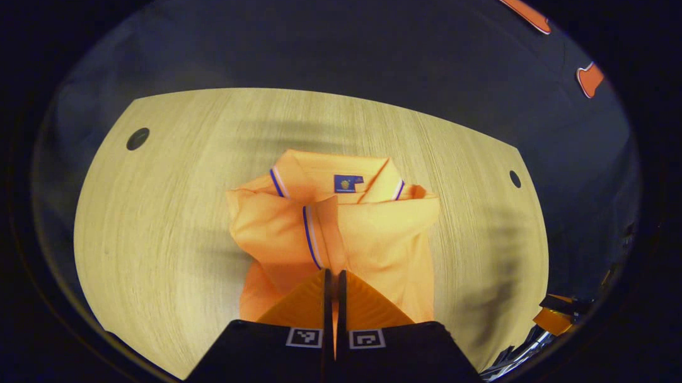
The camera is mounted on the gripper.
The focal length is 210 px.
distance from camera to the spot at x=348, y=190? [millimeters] around 244 millimeters
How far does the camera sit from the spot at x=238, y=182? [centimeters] around 22.6 centimeters
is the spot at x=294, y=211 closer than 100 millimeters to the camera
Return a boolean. false
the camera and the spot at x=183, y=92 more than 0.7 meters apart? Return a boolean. false
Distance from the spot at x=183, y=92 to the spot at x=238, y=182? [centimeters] around 32.3 centimeters
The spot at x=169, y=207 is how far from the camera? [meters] around 0.195 meters
